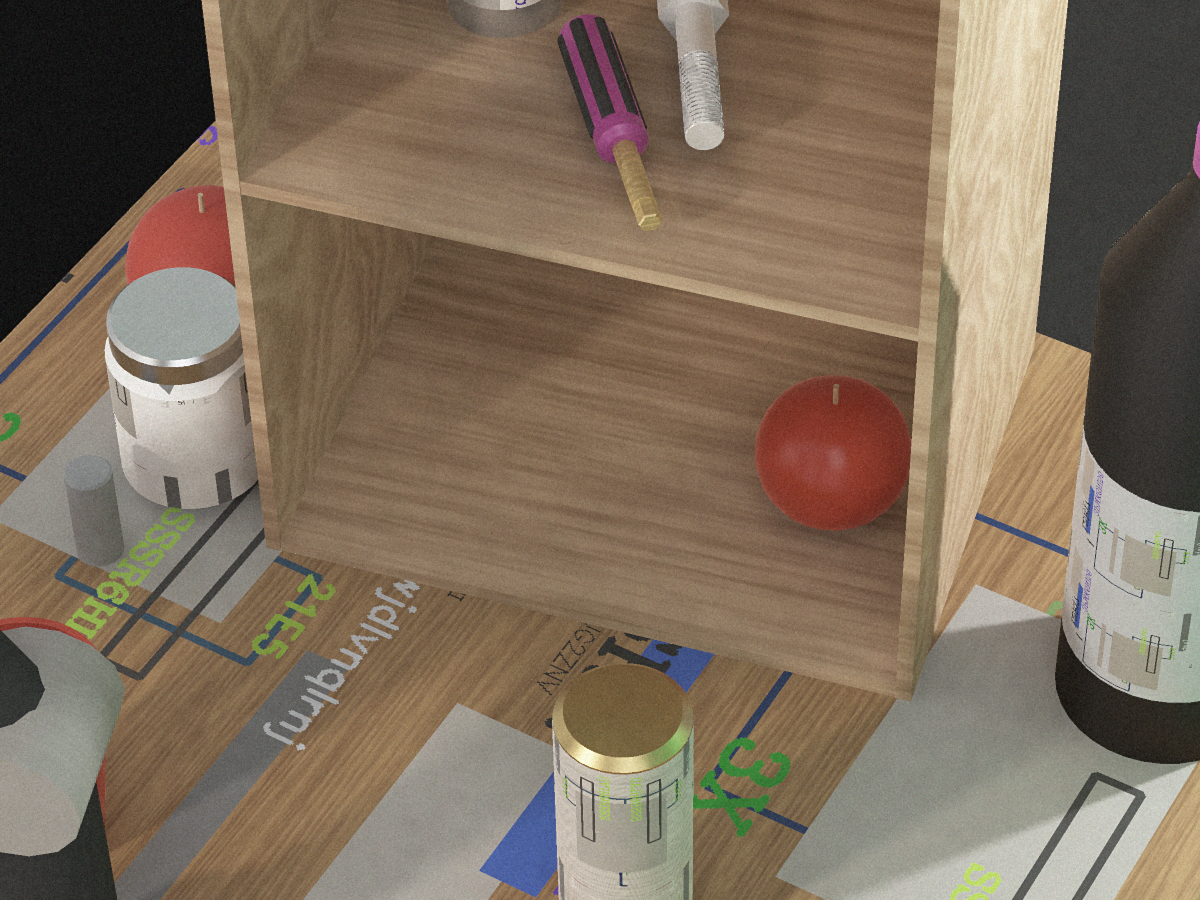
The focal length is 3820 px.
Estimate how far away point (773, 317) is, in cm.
175.2
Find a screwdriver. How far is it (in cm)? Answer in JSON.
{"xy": [609, 107], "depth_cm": 150.1}
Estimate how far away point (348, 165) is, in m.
1.513
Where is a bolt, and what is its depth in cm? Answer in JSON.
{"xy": [697, 66], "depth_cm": 152.1}
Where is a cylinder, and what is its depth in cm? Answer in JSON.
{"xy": [94, 510], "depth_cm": 163.5}
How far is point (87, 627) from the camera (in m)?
1.639
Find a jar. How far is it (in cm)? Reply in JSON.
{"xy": [180, 388], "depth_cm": 162.7}
